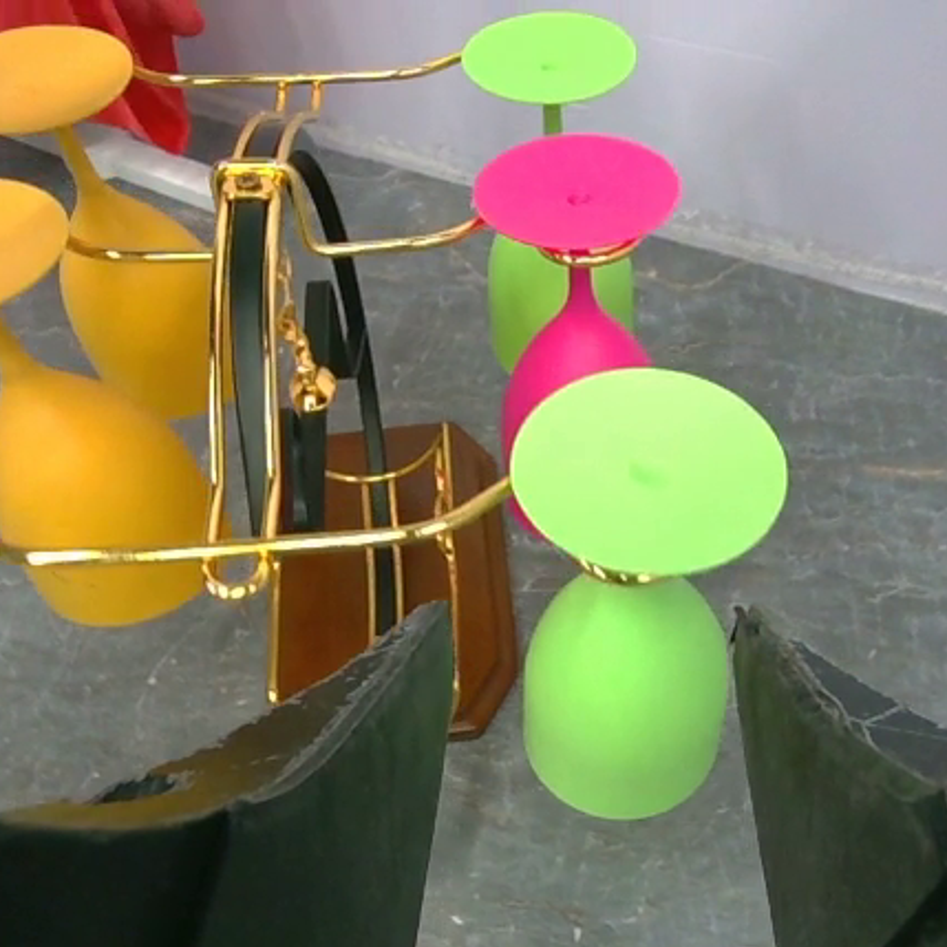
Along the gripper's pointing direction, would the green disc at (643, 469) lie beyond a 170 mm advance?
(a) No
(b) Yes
a
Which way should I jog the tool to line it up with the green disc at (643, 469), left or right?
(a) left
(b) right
b
